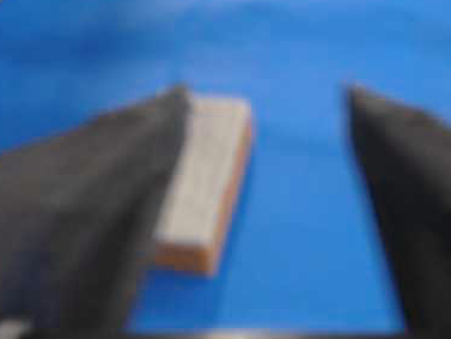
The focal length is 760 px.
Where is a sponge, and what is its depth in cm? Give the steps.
Location: (205, 180)
Edges: (181, 273), (226, 97)
Size in pixels = sqrt((226 - 181)**2 + (273 - 97)**2) = 182 px
Physical size ~ 11.3 cm
Distance from the camera = focal length * physical size / size in pixels = 760 * 11.3 / 182 = 47.2 cm
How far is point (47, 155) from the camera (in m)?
0.11
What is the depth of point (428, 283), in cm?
12.6
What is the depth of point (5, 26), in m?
0.58
